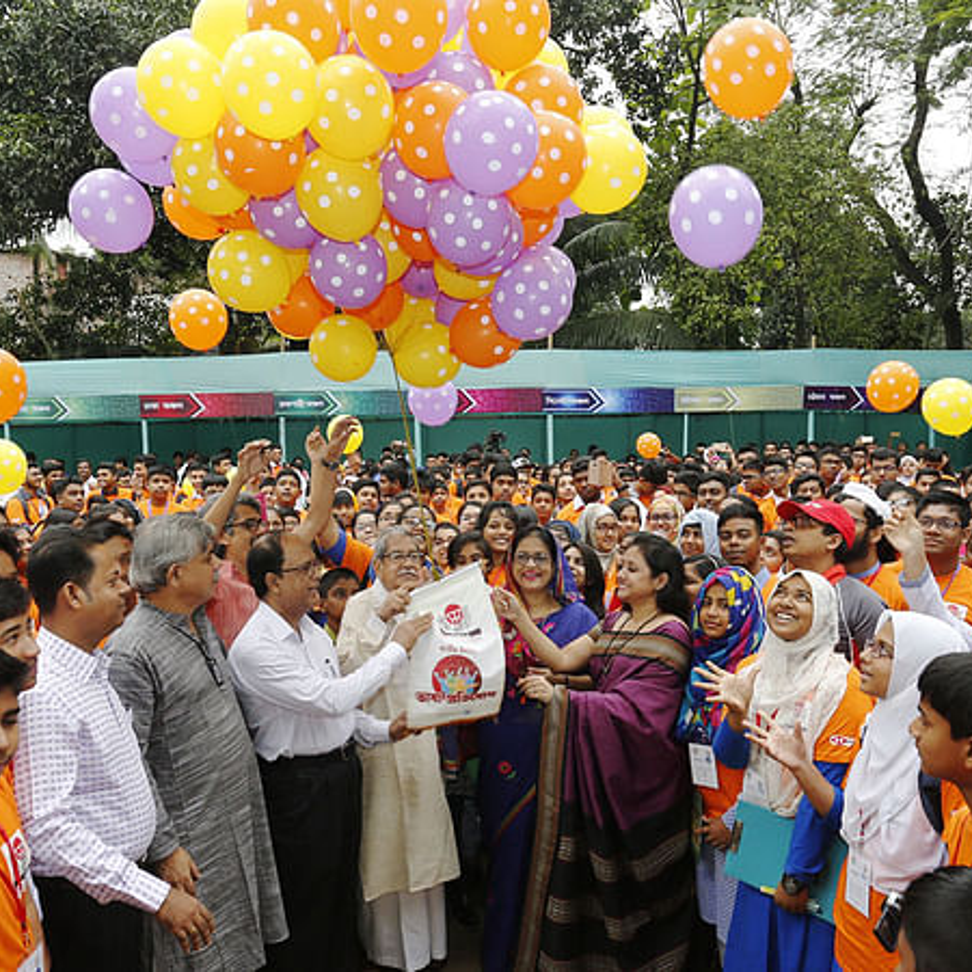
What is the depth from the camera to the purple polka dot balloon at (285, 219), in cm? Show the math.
Opposite edges: (248, 206), (322, 237)
Physical size across the line of sight ≈ 36.6 cm
Size in pixels = √((322 - 248)² + (237 - 206)²) = 80 px
Focal length ≈ 970 px
Depth = focal length · physical size / size in pixels = 970 · 36.6 / 80 = 443.8 cm
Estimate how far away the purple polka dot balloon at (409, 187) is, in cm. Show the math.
Opposite edges: (388, 152), (426, 227)
Physical size across the line of sight ≈ 35.6 cm
Size in pixels = √((426 - 388)² + (227 - 152)²) = 84 px
Depth = focal length · physical size / size in pixels = 970 · 35.6 / 84 = 411.1 cm
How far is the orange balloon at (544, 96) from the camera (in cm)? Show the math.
Opposite edges: (509, 78), (585, 104)
Physical size across the line of sight ≈ 35.0 cm
Size in pixels = √((585 - 509)² + (104 - 78)²) = 80 px
Depth = focal length · physical size / size in pixels = 970 · 35.0 / 80 = 424.4 cm
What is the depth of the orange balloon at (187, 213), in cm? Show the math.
Opposite edges: (162, 191), (221, 235)
Physical size across the line of sight ≈ 38.6 cm
Size in pixels = √((221 - 162)² + (235 - 191)²) = 74 px
Depth = focal length · physical size / size in pixels = 970 · 38.6 / 74 = 506.0 cm
